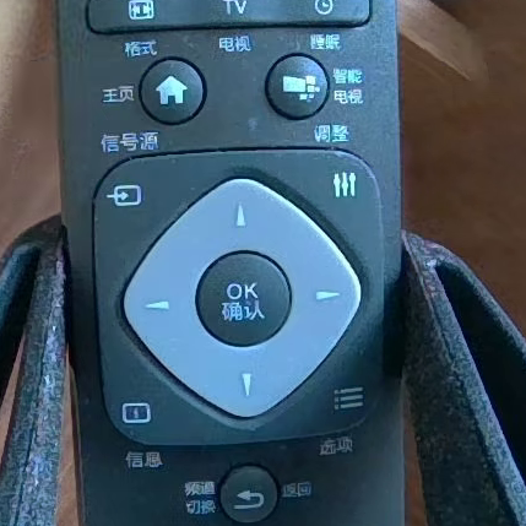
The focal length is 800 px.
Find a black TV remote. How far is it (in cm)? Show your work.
Position in the image: (226, 26)
Edge pixels: (71, 269), (399, 260)
Apparent span = sqrt((399 - 71)**2 + (269 - 260)**2) = 328 px
Real span ~ 4.8 cm
Depth = focal length * real span / apparent span = 800 * 4.8 / 328 = 11.7 cm
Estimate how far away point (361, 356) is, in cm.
11.6
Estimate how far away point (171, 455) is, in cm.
11.7
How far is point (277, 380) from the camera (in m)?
0.114
